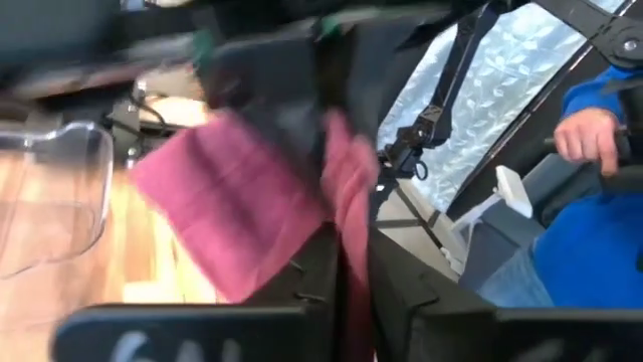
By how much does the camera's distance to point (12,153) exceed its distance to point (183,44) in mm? 288
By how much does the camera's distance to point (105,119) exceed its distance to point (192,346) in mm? 420
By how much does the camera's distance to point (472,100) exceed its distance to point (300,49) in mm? 2388
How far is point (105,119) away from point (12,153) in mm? 110
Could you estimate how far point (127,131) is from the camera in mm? 473
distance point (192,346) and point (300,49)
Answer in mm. 90
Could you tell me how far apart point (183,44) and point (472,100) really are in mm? 2731
